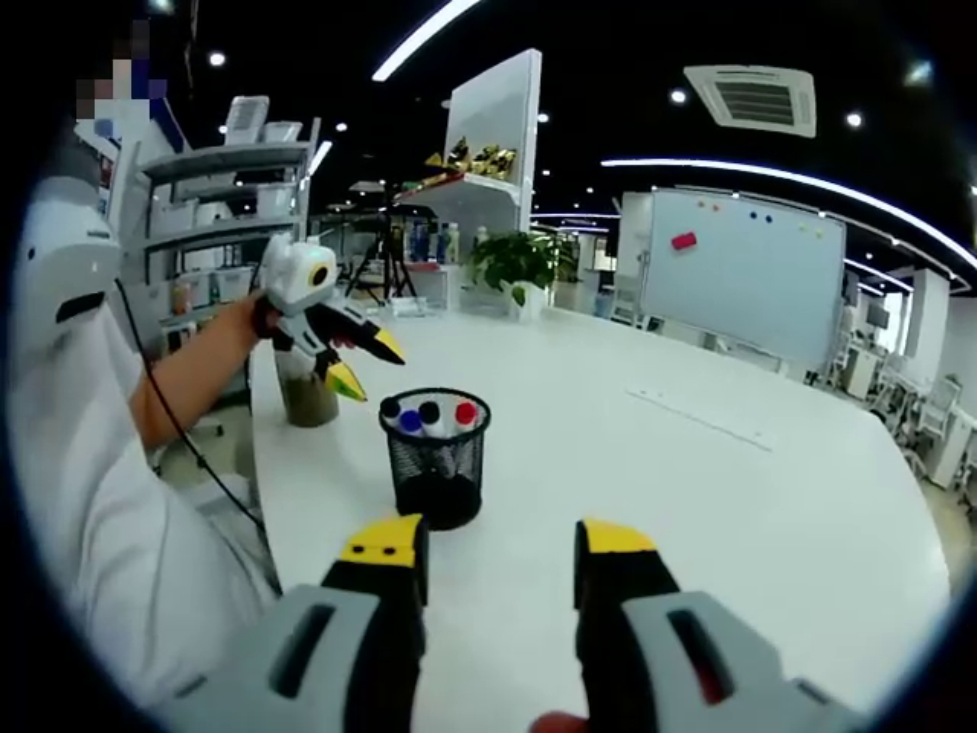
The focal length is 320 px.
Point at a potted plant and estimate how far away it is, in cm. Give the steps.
Pixel: (516, 263)
Endpoints: (499, 289), (549, 235)
Apparent size = √((549 − 499)² + (289 − 235)²) = 74 px
Actual size ≈ 25.1 cm
Depth = focal length × actual size / apparent size = 320 × 25.1 / 74 = 108.5 cm
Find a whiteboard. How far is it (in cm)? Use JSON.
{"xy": [757, 278], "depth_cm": 92.5}
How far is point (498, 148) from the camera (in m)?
1.13
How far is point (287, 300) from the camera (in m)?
0.27
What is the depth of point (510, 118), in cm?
117.2
